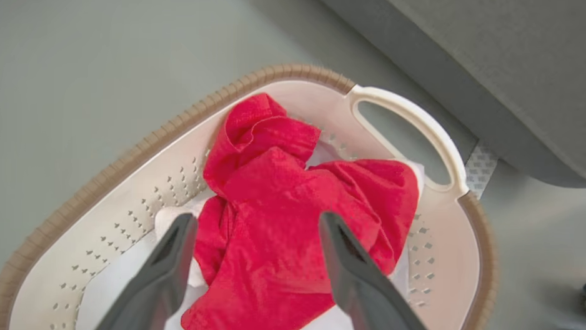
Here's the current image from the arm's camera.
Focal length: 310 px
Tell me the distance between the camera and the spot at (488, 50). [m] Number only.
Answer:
0.331
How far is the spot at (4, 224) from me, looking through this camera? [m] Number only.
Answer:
0.233
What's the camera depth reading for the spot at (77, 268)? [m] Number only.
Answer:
0.196
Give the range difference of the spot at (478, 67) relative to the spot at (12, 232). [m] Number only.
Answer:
0.116
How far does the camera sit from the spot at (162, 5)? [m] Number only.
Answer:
0.386
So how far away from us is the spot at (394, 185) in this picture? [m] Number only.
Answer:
0.220
